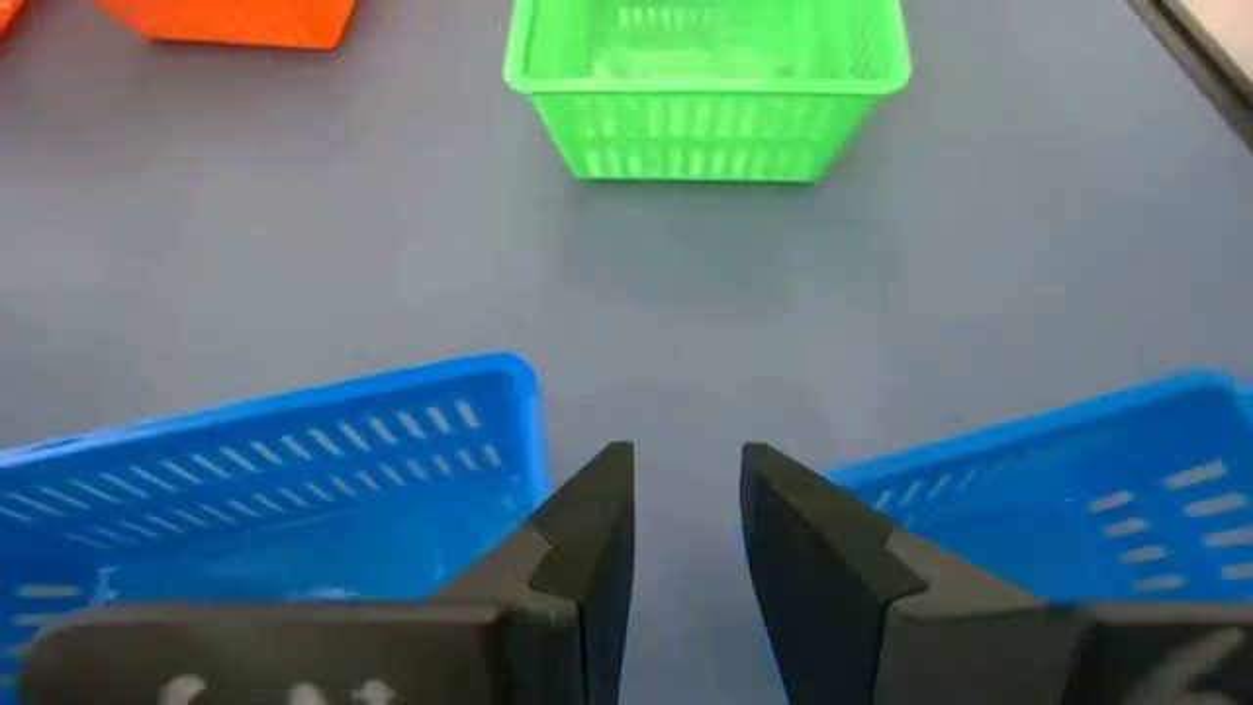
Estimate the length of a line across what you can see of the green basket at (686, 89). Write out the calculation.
True size ≈ 10.3 cm
Edges: (519, 91), (895, 91)
Apparent size = 895 - 519 = 376 px
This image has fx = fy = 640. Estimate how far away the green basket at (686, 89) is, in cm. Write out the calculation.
Distance from the camera = focal length · true size / apparent size = 640 · 10.3 / 376 = 17.5 cm
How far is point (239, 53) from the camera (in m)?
0.268
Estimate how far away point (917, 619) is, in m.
0.054
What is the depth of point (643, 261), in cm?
22.0
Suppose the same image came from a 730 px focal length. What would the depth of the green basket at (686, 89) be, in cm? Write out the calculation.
Distance from the camera = focal length · true size / apparent size = 730 · 10.3 / 376 = 20.0 cm
